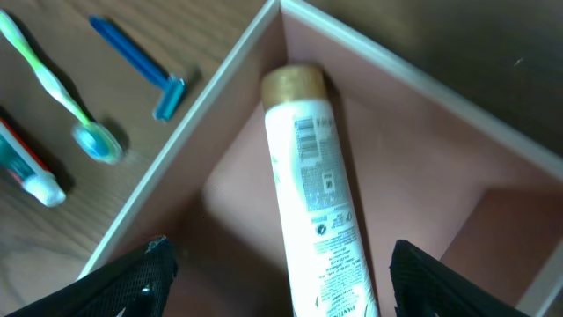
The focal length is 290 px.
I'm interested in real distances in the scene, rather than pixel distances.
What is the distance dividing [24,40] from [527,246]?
1.346ft

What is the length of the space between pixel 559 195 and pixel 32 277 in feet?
1.277

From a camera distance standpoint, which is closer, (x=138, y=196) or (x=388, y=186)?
(x=138, y=196)

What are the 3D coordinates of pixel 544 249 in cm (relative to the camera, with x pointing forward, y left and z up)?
(14.0, -13.2, -4.6)

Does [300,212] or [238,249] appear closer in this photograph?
[300,212]

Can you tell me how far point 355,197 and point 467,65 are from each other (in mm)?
140

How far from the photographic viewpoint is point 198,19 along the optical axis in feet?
0.824

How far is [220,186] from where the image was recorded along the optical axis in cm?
23.9

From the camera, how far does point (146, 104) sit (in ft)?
0.820

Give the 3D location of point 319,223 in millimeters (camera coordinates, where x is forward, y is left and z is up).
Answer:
(185, -26, -43)

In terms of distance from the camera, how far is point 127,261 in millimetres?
78

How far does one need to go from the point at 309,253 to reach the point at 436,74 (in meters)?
0.175

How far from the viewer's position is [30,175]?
23.4 centimetres

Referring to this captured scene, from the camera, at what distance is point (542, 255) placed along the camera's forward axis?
0.457 ft

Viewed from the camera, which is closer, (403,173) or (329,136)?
(329,136)

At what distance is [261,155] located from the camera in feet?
0.780

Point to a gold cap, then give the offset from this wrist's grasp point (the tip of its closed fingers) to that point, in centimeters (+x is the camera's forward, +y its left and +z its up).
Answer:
(294, 85), offset (10.0, -1.1, 8.3)

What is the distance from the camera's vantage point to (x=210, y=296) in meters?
0.233
